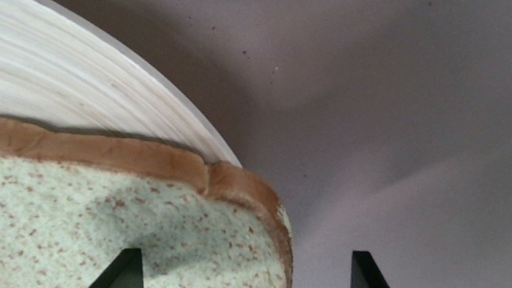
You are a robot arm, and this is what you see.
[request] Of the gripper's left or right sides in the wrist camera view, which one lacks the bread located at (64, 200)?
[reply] Right.
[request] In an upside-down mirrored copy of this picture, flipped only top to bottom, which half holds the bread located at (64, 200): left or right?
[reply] Left.
